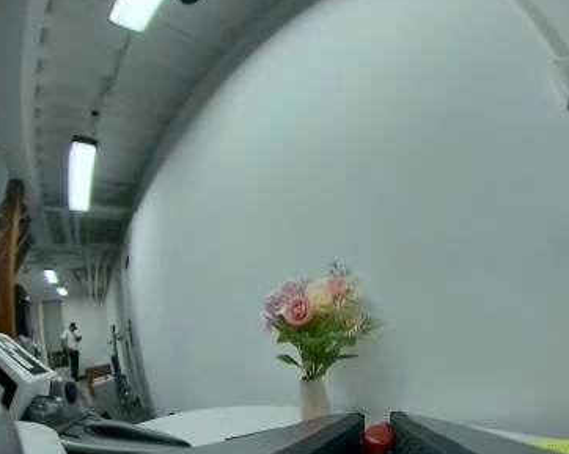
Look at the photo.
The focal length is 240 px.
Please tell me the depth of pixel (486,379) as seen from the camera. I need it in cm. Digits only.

23.9

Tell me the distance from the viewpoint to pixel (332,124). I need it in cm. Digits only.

63.1

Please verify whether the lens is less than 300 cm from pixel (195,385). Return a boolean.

true

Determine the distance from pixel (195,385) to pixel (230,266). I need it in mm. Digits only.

712

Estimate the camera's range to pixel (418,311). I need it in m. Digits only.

0.364

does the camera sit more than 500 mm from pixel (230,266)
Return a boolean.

true

